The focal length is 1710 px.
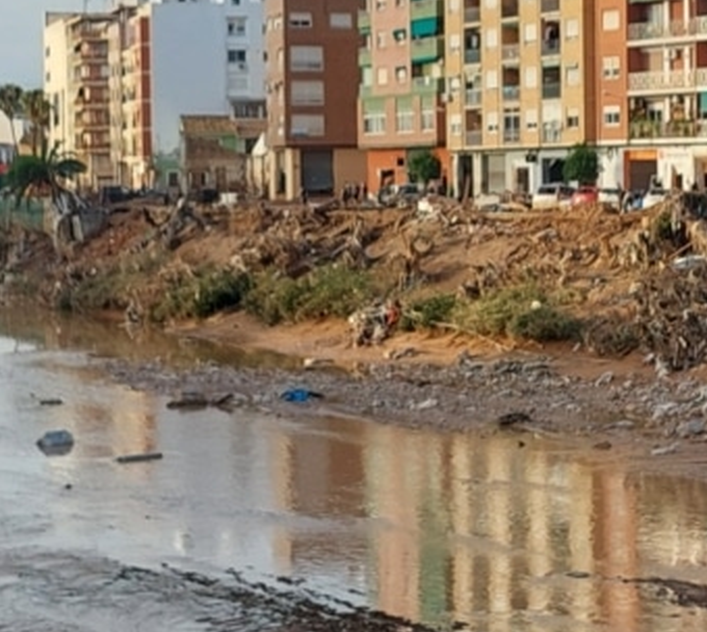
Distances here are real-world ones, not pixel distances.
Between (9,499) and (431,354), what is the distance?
1877 cm

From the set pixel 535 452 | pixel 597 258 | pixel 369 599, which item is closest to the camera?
pixel 369 599

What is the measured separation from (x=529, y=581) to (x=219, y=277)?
38.9 metres

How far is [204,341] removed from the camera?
5509 cm

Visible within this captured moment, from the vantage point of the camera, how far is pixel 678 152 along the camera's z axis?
74.9 metres

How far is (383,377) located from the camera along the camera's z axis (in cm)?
4298

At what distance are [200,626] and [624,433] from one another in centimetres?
1474

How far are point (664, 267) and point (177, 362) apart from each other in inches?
556

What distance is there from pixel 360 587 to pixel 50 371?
28.1 metres

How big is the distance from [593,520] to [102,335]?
35284mm

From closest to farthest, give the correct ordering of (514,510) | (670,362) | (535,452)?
1. (514,510)
2. (535,452)
3. (670,362)

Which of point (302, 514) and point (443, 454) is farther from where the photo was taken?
point (443, 454)

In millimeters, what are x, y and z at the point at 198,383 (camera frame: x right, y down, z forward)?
(-3937, 1707, 43625)

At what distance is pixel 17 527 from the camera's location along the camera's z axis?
2638cm

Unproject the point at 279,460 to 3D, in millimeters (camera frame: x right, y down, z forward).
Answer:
(-1376, 2681, 32083)

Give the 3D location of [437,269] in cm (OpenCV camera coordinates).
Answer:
(268, -149, 5438)

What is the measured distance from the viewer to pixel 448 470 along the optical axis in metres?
30.5

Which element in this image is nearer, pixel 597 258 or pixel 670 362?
pixel 670 362

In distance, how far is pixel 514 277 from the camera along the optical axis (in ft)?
163

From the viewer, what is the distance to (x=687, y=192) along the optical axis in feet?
165

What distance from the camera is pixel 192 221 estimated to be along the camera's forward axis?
243 ft

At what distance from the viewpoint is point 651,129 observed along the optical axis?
75997mm

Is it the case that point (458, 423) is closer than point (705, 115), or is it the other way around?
point (458, 423)
